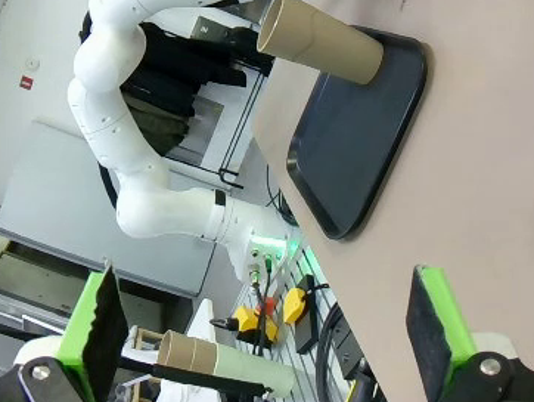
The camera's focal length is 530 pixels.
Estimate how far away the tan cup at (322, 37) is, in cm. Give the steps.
True span ≈ 6.9 cm
Endpoints: (313, 67), (329, 17)
Span in the image = √((329 − 313)² + (67 − 17)²) = 52 px
Depth = focal length × true span ÷ span in the image = 530 × 6.9 ÷ 52 = 70.3 cm
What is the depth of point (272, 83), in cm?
124.1
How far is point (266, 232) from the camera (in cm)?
114.2
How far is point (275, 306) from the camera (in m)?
1.06
